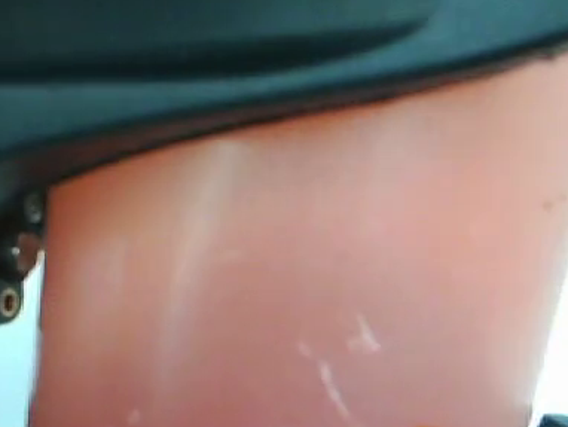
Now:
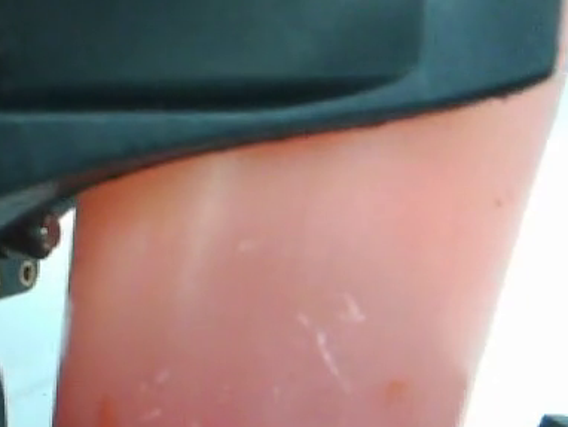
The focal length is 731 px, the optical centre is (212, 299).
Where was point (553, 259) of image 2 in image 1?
out of view
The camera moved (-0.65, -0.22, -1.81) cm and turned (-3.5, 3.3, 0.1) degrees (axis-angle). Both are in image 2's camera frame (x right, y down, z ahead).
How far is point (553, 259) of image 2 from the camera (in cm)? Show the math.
Match in image 1: out of view, so can't triangulate
Depth: about 39.5 cm
